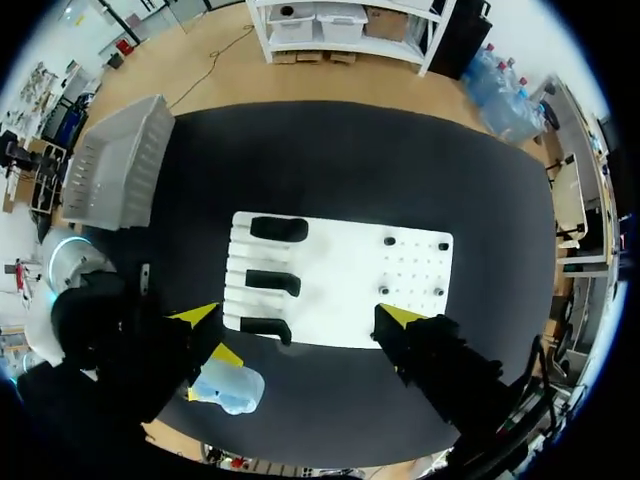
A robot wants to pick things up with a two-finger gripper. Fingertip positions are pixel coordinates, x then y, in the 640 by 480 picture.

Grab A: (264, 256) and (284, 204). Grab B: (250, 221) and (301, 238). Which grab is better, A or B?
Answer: A

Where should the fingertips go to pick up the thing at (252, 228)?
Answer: [[279, 250], [284, 210]]

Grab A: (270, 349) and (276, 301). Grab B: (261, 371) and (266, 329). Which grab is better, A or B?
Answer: A

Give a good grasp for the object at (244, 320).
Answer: [[267, 340], [270, 309]]

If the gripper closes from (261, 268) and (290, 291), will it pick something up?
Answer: No

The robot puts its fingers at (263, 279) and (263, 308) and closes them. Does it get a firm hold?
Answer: No

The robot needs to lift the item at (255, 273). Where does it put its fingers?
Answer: [[273, 297], [278, 261]]

